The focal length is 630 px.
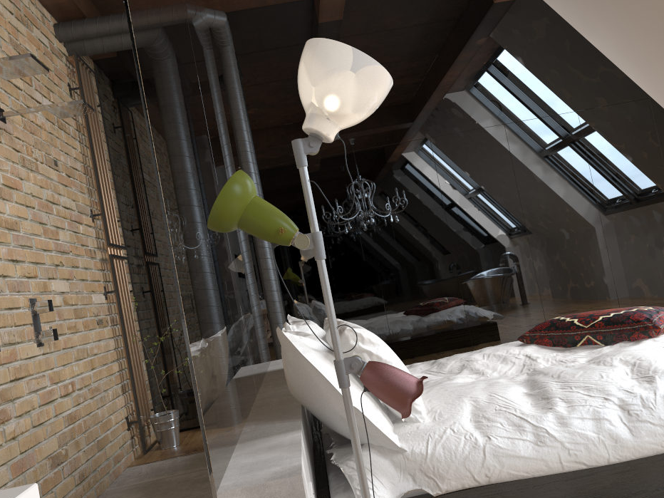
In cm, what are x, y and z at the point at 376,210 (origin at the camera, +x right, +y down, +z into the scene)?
(38, -32, 532)

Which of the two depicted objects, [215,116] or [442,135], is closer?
[215,116]

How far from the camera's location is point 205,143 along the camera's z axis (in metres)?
2.76

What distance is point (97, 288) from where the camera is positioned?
14.1ft

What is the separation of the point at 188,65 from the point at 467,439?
185cm

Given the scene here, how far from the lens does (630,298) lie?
5385 mm

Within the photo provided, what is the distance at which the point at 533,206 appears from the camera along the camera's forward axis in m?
5.39

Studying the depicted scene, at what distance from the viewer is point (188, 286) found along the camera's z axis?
166 centimetres

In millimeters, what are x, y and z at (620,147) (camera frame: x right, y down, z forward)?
(2505, -879, 5467)

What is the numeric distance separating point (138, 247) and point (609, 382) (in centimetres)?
395

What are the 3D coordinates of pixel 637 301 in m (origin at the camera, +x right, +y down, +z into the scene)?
(2.62, 0.45, 5.39)

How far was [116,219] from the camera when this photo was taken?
478 centimetres

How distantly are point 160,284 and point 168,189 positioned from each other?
12.2 feet

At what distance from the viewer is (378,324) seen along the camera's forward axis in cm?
526

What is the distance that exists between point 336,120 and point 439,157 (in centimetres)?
385

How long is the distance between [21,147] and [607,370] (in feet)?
10.2

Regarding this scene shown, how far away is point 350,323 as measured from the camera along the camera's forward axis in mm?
2691

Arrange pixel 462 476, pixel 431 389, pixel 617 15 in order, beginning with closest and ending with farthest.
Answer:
pixel 462 476 → pixel 431 389 → pixel 617 15

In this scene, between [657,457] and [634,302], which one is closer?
[657,457]

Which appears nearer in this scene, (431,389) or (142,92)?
(142,92)

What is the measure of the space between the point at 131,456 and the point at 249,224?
10.6 ft

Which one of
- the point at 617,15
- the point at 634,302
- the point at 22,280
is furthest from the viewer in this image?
the point at 634,302

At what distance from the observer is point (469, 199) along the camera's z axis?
5370 mm
